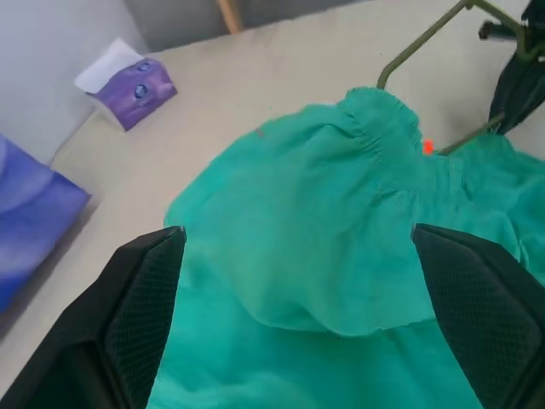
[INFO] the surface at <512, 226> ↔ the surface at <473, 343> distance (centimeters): 20.3
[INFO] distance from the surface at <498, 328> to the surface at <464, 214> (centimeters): 18.8
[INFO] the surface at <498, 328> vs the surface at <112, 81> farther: surface at <112, 81>
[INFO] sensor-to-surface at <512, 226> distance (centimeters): 23.4
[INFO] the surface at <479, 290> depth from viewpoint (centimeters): 7.2
